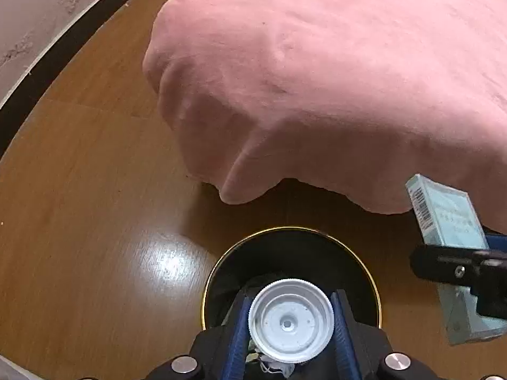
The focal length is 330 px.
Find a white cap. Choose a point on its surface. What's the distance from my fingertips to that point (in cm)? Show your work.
Where the fingertips would meet: at (285, 308), depth ≈ 13.1 cm
White cap: at (289, 314), depth ≈ 11.4 cm
Forward = object depth − fingertip depth = 11.4 − 13.1 = -1.7 cm
Right of the fingertips ≈ 0.1 cm
Down from the fingertips ≈ -0.2 cm
Straight-line distance = √(forward² + right² + down²) = √((-1.7)² + 0.1² + (-0.2)²) = 1.7 cm
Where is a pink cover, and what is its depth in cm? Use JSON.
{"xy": [343, 51], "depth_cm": 36.0}
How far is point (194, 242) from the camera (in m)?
0.637
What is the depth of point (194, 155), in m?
0.469
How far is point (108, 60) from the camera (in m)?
0.783
